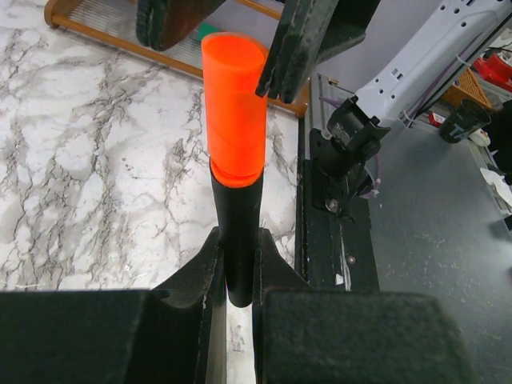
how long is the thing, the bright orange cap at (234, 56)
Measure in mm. My estimate is 40 mm.
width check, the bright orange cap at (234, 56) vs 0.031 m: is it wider no
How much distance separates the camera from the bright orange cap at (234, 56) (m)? It's roughly 0.070 m from the lens.
